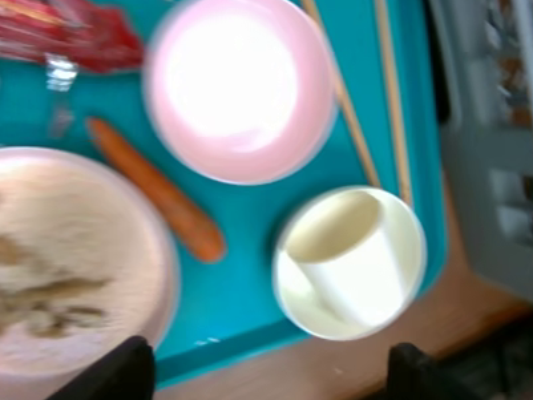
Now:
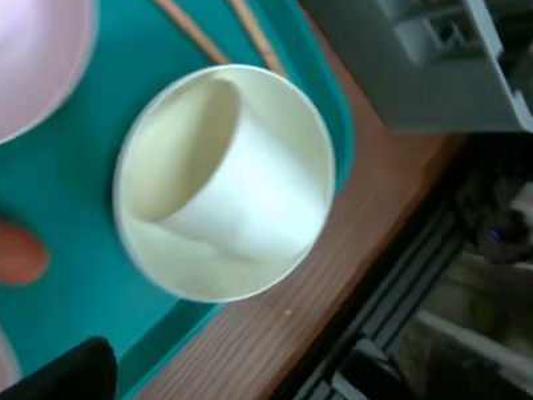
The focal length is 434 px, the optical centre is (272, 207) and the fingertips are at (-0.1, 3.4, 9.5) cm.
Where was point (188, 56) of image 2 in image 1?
[356, 174]
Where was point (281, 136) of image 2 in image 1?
[395, 246]
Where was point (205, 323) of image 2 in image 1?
[285, 344]
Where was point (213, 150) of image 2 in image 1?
[351, 239]
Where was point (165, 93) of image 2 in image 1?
[333, 191]
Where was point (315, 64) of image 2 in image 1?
[434, 207]
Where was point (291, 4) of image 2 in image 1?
[433, 166]
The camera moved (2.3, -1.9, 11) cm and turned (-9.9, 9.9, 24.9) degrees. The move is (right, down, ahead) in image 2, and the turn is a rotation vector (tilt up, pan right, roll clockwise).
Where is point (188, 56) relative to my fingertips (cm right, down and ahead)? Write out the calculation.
In image 1: (356, 174)
Lens distortion: small
Corrected for the turn = (356, 174) rotated by (9.9, -9.9, -24.9) degrees = (245, 83)
Shift in x = 245 − 188 = 57 px
Pixels from centre = 245 − 272 = -27 px
Depth = (focal length × move right − pixels from centre × move ahead) / shift = (434 × 2.3 − (-27) × 11) / 57 = (998.2 − (-297)) / 57 = 1295.2 / 57 = 22.7 cm
Right of the camera = (x − centre x) × depth / focal length = (188 − 272) × 22.7 / 434 = -4.4 cm
Down from the camera = (y − centre y) × depth / focal length = (56 − 207) × 22.7 / 434 = -7.9 cm
Offset = (right, down, depth) − fingertips = (-4.4, -7.9, 22.7) − (-0.1, 3.4, 9.5) = (-4.3, -11.3, 13.2) cm
Is that point where the fingertips would close? no
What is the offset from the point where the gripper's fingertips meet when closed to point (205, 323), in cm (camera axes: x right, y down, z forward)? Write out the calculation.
In image 1: (285, 344)
Lens distortion: small
Corrected for the turn = (285, 344) rotated by (9.9, -9.9, -24.9) degrees = (252, 266)
Shift in y = 266 − 323 = -57 px
Pixels from centre = 266 − 207 = 59 px
Depth = (focal length × move down − pixels from centre × move ahead) / shift = (434 × (-1.9) − 59 × 11) / (-57) = (-824.6 − 649) / (-57) = -1473.6 / (-57) = 25.9 cm
Right of the camera = (x − centre x) × depth / focal length = (205 − 272) × 25.9 / 434 = -4.0 cm
Down from the camera = (y − centre y) × depth / focal length = (323 − 207) × 25.9 / 434 = 6.9 cm
Offset = (right, down, depth) − fingertips = (-4.0, 6.9, 25.9) − (-0.1, 3.4, 9.5) = (-3.9, 3.5, 16.4) cm
Is that point where the fingertips would close? no
